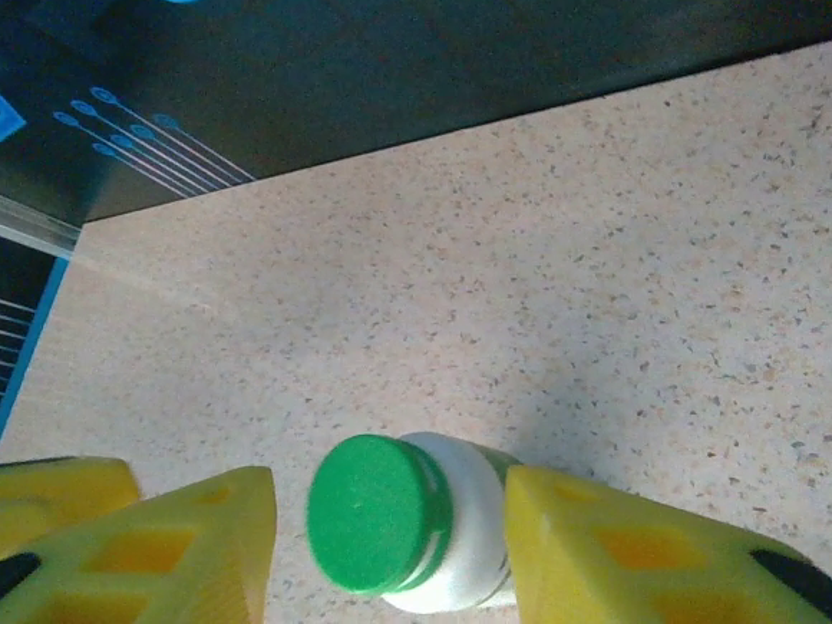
how much the gripper must go left-right, up-down and front-back for touching the green cap at (380, 501)? Answer: The end effector reaches the green cap at (380, 501) with its fingertips after moving 0.1 in to the left, 1.6 in down and 1.5 in forward.
